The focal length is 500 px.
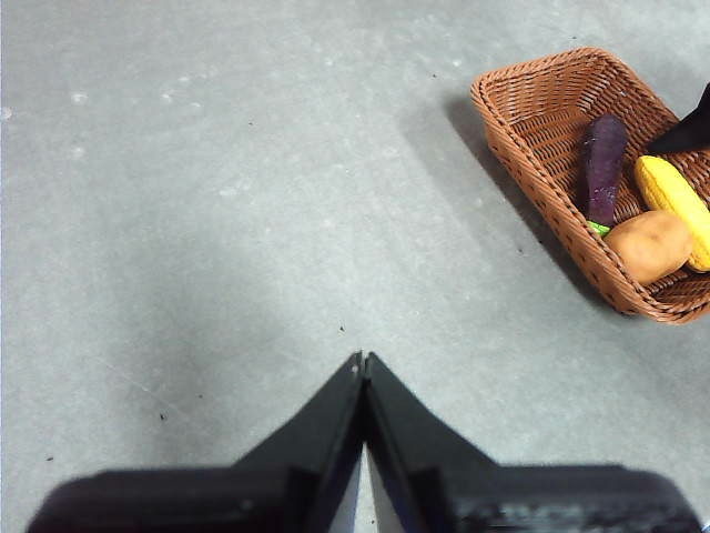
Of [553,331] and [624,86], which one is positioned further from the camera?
[624,86]

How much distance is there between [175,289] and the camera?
415 mm

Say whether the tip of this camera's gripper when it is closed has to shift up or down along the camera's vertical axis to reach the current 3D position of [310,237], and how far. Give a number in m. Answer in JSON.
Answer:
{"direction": "up", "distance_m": 0.055}

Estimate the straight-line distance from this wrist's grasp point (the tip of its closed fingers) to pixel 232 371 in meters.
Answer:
0.278

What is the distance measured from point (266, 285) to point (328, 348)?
0.076m

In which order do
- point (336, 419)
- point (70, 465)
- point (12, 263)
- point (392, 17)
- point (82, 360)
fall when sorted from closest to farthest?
1. point (336, 419)
2. point (70, 465)
3. point (82, 360)
4. point (12, 263)
5. point (392, 17)

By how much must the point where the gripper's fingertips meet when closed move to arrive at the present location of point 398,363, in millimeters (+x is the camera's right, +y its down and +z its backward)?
(29, 51, -274)

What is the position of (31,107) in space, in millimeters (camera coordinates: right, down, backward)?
(-324, -157, -494)

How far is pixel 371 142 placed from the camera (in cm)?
52.8

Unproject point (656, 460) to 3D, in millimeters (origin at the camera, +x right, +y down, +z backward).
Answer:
(228, 150, -394)

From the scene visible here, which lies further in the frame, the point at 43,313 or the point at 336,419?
the point at 43,313

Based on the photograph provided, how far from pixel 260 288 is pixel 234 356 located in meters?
0.063

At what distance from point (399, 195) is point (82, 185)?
291 mm

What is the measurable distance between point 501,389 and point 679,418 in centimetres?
15.0

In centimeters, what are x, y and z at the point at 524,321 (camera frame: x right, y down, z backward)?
(14.1, 4.7, -44.2)

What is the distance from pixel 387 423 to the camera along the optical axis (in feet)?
0.301

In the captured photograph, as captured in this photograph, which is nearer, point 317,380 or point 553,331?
point 317,380

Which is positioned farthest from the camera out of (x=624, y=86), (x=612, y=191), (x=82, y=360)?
(x=624, y=86)

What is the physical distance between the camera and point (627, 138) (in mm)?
522

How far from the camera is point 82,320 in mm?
392

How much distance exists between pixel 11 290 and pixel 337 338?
0.848ft

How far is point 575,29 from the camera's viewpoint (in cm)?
68.5

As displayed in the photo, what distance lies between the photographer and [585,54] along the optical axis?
1.724ft

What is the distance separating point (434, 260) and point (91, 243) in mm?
297

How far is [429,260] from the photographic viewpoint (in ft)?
1.515

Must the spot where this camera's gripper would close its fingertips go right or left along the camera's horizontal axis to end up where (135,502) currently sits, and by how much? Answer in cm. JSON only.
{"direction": "left", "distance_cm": 2.3}

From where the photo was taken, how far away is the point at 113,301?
40.3 cm
